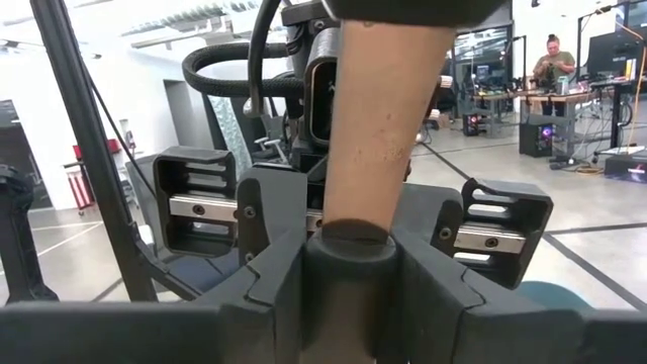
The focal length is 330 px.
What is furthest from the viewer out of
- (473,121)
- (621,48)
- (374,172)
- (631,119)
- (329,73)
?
(473,121)

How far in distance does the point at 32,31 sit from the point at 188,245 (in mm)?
6356

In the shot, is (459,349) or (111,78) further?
(111,78)

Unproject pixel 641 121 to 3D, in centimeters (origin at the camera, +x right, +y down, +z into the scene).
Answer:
(438.2, -84.8, 443.6)

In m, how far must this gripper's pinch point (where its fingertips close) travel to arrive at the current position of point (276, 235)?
0.031

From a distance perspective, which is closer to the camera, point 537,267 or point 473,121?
point 537,267

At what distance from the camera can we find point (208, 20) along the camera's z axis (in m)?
5.216

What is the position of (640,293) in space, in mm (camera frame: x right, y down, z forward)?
(1799, 616, 1830)

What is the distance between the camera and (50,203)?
5103 millimetres

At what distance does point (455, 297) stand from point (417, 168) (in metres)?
5.207

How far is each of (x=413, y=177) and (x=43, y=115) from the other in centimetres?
549.8

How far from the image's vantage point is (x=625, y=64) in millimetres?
3582

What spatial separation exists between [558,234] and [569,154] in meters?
2.215

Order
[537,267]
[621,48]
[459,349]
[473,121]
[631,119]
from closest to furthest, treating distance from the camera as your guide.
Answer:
1. [459,349]
2. [537,267]
3. [621,48]
4. [631,119]
5. [473,121]

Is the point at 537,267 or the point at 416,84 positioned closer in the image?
the point at 416,84

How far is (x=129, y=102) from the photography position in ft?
16.934

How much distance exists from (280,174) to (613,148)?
5.356 m

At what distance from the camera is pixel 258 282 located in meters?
0.066

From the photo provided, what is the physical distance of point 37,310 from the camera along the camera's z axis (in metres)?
0.034

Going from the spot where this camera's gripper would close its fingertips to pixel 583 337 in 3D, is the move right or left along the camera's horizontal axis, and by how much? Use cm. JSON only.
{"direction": "right", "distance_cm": 1.8}

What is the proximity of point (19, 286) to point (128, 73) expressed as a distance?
5.505 m

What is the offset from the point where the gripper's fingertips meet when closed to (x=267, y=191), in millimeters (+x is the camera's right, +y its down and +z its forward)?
(-32, -15, 25)

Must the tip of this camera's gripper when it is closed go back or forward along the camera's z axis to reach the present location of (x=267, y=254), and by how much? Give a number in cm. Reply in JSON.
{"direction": "back", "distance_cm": 2.9}

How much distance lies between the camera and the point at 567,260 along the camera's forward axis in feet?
7.319

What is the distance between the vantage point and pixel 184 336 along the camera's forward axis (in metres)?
0.034

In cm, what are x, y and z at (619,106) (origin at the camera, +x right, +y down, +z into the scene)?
(348.4, -90.1, 378.4)

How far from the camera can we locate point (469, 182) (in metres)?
0.155
